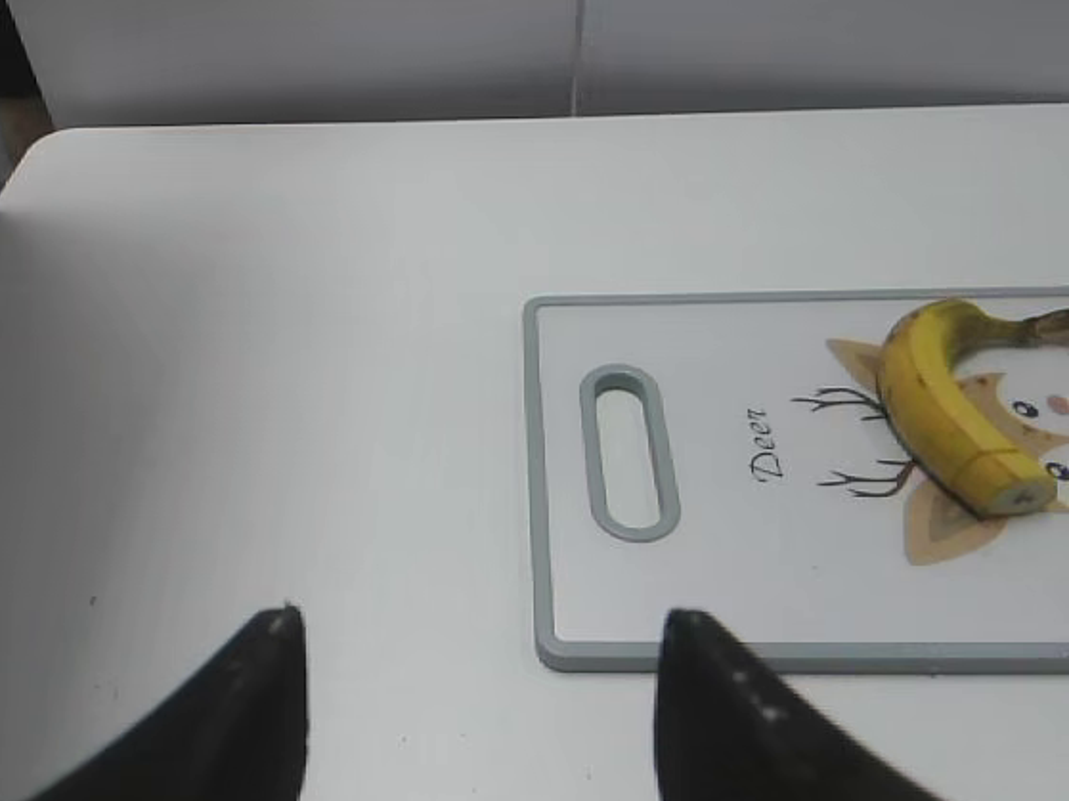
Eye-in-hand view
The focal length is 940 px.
Input: With x counting up from the image's left edge, would assigning the grey handle's x to the banana by mistake give an x that is too small or too large?
Output: too small
Input: If the robot finishes with the banana and moves on to the grey handle, is its sideways motion in the image to the left or right?
Output: left
